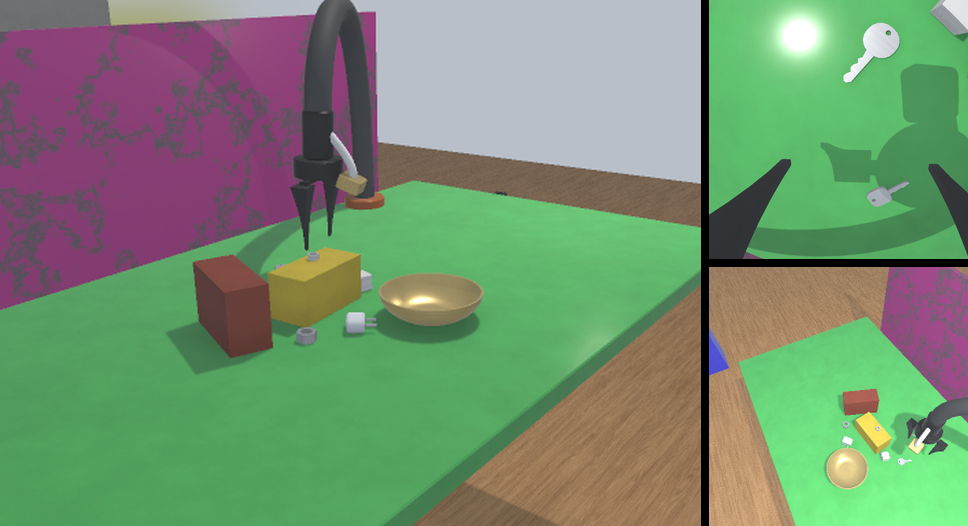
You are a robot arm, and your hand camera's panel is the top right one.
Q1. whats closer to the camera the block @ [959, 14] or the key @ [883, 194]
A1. The block is in front.

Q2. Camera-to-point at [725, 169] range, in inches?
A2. That's 7.2 inches.

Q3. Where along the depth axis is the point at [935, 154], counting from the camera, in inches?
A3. Roughly 5.9 inches from the viewpoint.

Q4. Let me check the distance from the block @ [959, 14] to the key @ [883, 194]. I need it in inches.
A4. Estimated: 6.4 inches.

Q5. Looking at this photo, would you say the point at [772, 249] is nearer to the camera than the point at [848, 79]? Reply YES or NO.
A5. NO

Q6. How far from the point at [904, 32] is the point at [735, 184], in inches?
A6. They're about 8.9 inches apart.

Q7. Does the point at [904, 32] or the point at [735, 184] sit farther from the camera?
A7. The point at [735, 184] is farther.

